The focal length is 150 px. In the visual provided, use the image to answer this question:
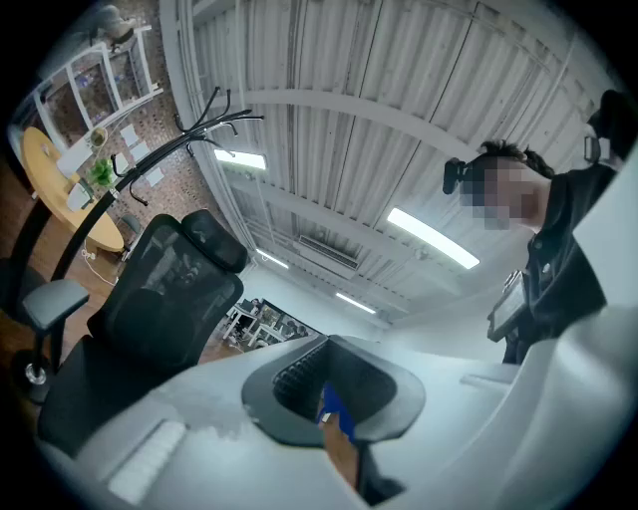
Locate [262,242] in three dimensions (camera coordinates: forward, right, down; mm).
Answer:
(3966, -1640, -367)

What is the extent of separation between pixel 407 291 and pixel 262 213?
3584 millimetres

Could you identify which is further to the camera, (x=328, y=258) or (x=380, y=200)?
(x=328, y=258)

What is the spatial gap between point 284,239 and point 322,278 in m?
1.470

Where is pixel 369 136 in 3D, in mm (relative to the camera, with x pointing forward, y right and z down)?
(1271, 485, -1228)

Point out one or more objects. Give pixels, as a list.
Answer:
- chair [149,299]

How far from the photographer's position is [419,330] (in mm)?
2483

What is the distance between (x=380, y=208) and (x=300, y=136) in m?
1.401

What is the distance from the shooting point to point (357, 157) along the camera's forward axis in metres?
1.517

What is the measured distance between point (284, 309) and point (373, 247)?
3043mm

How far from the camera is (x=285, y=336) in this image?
2700 millimetres

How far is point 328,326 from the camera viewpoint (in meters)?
3.861

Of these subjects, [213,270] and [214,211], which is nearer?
[213,270]

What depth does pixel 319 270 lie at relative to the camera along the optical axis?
3714 millimetres

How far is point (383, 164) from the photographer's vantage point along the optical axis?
143.6 cm

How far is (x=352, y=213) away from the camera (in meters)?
2.203

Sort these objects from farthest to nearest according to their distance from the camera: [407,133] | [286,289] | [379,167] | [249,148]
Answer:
[286,289], [249,148], [379,167], [407,133]

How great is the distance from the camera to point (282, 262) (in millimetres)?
3911
